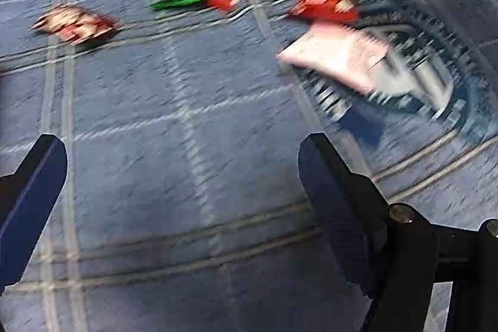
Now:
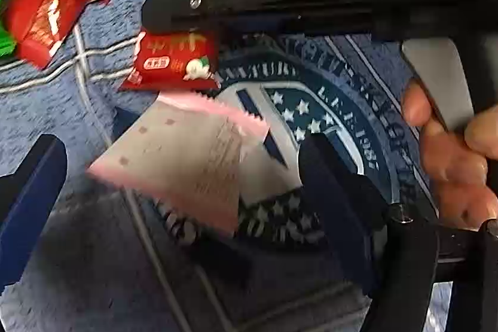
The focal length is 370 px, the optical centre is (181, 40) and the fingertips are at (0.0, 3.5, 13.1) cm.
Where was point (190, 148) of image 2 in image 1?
[341, 50]
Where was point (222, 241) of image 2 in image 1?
[362, 115]
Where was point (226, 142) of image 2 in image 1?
[362, 54]
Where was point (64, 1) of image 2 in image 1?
out of view
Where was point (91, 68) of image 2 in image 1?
[264, 13]
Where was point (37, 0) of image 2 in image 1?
out of view
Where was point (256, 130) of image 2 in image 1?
[380, 53]
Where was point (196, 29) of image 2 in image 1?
out of view
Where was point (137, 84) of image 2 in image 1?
[303, 13]
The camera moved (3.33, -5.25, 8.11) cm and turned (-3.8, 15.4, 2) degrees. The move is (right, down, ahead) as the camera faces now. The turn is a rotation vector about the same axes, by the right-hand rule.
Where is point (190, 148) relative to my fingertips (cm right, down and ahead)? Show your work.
Match in image 1: (341, 50)
Lens distortion: large, but it has little effect on this depth
Corrected for the turn = (341, 50) rotated by (3.8, -15.4, -2) degrees = (233, 22)
Disparity in y = 22 - 148 = -126 px
Pixels from centre = 22 - 40 = -18 px
Depth = (focal length * move down - pixels from centre * move ahead) / disparity = (370 * (-5.25) - (-18) * 8.11) / (-126) = (-1942.5 - (-145.98)) / (-126) = -1796.52 / (-126) = 14.3 cm
Right of the camera ~ 0.4 cm
Down from the camera ~ 4.3 cm
Offset = (right, down, depth) - fingertips = (0.4, 4.3, 14.3) - (0.0, 3.5, 13.1) = (0.4, 0.8, 1.2) cm
Between the fingers? maybe
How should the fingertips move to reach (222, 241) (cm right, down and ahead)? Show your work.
Match in image 1: (362, 115)
Lens distortion: too large to triangulate
Estimated depth ~ 13.0 cm
Right of the camera ~ 1.6 cm
Down from the camera ~ 7.9 cm
Offset = (right, down, depth) - fingertips = (1.6, 7.9, 13.0) - (0.0, 3.5, 13.1) = (1.6, 4.4, -0.1) cm
Between the fingers? no
